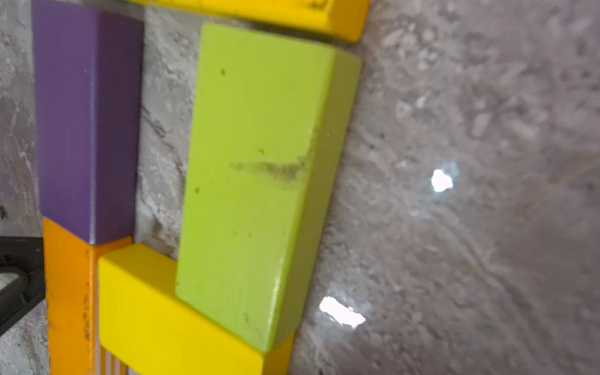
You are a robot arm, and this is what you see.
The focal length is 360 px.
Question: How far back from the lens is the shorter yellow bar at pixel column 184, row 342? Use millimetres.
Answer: About 90 millimetres.

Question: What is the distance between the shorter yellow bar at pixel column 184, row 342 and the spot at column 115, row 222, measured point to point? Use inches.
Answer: About 1.7 inches.

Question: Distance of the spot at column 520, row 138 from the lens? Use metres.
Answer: About 0.063 metres.

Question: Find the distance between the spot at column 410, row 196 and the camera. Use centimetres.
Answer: About 7.3 centimetres.

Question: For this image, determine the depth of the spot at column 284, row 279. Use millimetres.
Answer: About 73 millimetres.

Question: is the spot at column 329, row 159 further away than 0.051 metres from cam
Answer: Yes.

